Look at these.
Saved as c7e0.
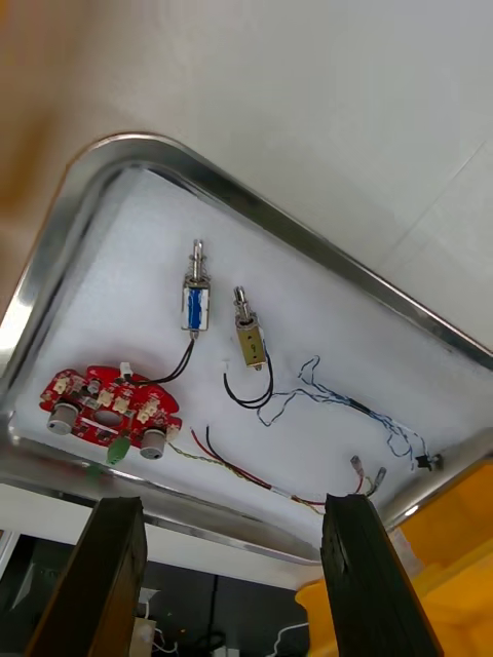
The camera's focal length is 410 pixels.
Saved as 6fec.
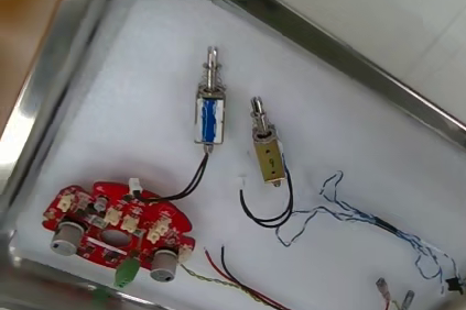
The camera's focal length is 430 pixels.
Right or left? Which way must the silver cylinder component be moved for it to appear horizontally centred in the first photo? right
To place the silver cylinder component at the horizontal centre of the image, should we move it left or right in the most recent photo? right
